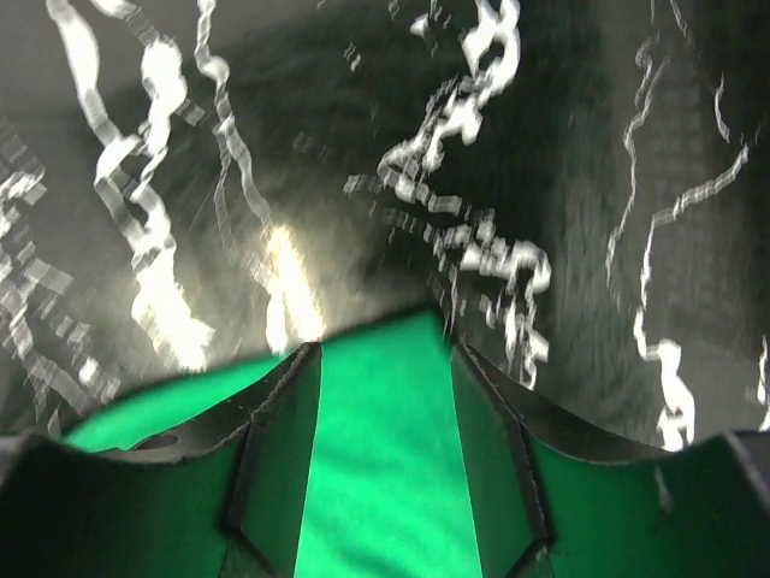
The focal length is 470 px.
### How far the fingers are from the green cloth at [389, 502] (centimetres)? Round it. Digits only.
10

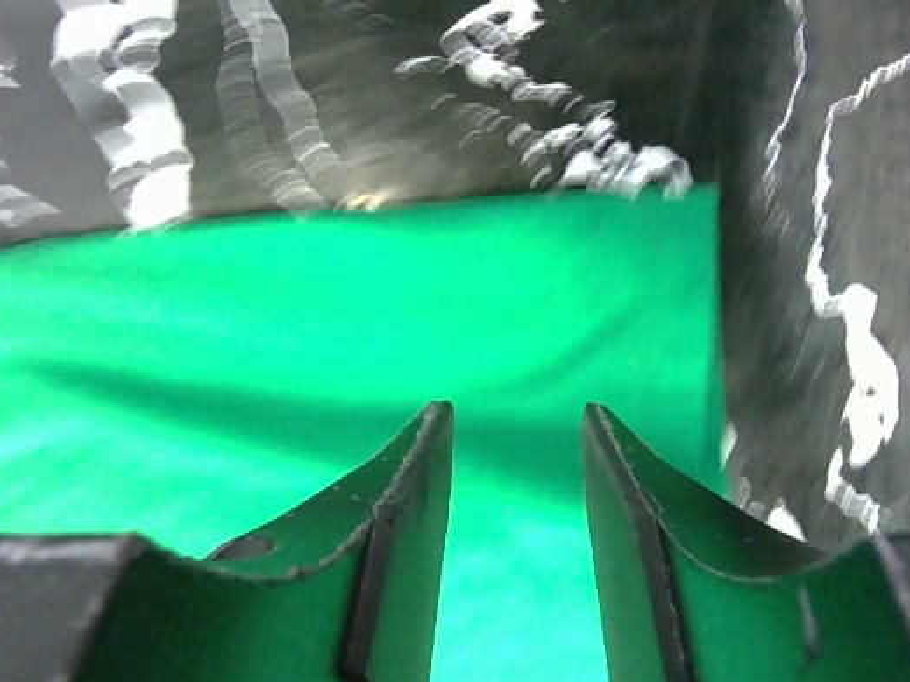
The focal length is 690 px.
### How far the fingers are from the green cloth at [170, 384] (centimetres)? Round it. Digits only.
13

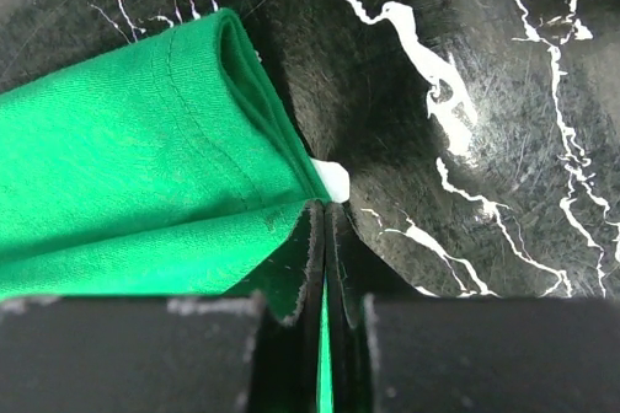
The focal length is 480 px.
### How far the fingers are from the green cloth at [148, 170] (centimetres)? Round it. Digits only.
6

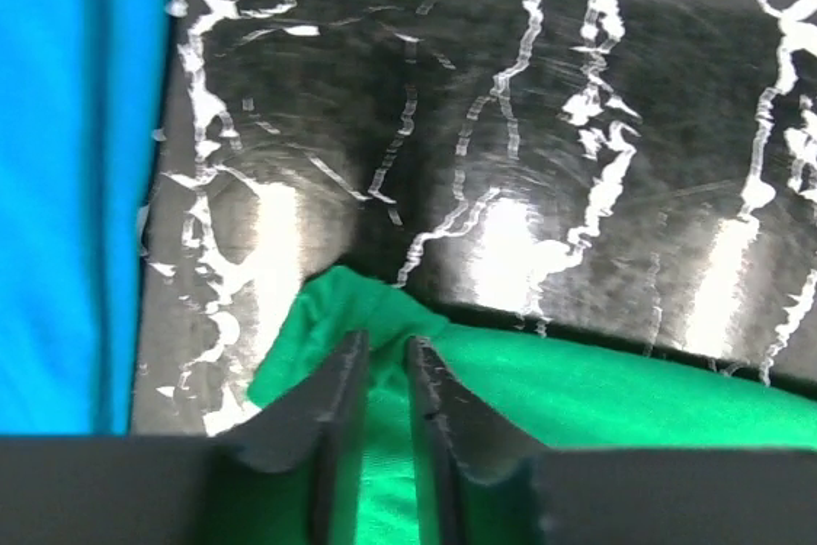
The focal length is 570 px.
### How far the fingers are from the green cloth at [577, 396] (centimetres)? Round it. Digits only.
5

